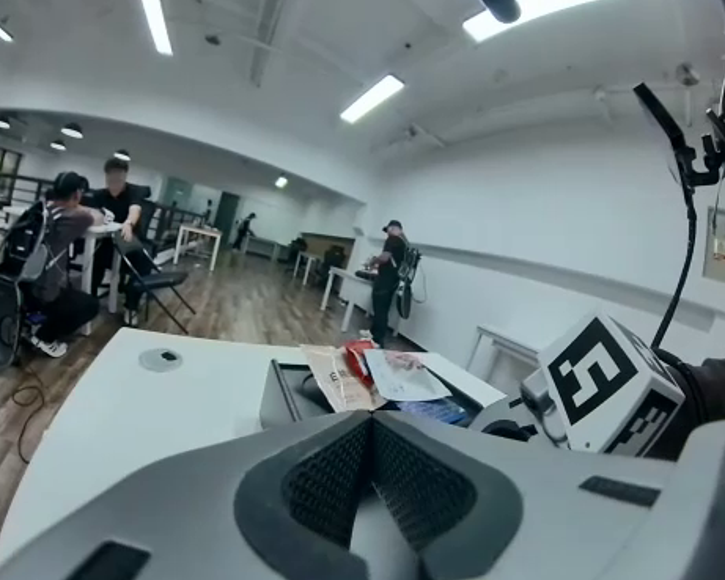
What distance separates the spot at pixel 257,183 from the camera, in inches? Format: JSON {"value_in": 203.3}
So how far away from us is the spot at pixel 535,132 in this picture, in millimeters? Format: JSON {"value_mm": 2041}
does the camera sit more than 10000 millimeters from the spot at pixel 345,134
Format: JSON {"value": false}
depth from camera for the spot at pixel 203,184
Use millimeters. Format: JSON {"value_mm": 4543}
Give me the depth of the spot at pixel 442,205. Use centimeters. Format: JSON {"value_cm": 309.1}
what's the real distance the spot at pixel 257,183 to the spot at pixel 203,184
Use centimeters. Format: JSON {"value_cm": 122.8}
